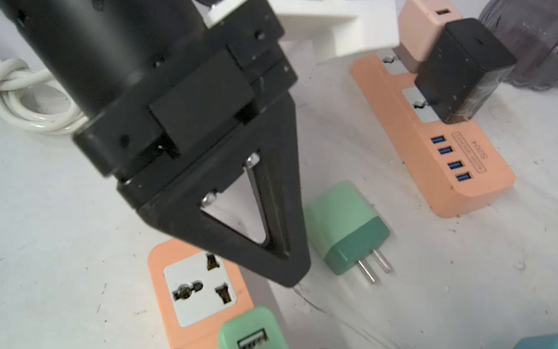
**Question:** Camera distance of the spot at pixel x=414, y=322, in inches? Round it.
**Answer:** I'd estimate 9 inches.

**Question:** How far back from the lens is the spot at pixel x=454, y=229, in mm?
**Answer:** About 264 millimetres from the camera.

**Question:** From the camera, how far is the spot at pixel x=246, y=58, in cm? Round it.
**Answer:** The spot at pixel x=246, y=58 sits about 10 centimetres away.

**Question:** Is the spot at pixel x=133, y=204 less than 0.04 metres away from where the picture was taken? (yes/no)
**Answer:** no

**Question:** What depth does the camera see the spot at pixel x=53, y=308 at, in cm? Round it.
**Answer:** It's 20 centimetres away.

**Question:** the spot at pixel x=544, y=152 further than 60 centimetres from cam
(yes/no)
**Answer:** no

